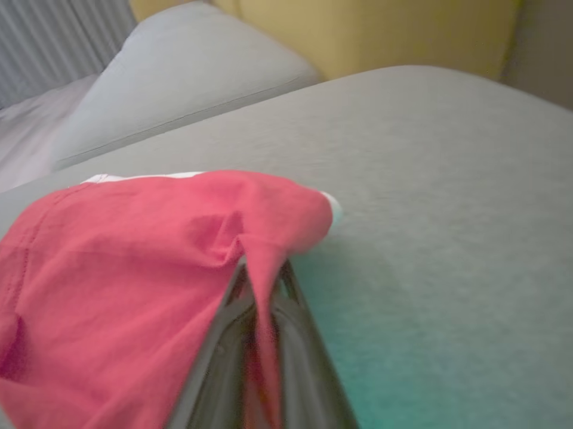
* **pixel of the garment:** (129, 269)
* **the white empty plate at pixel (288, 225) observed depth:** not visible
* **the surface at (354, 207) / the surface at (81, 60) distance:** 383.2 cm
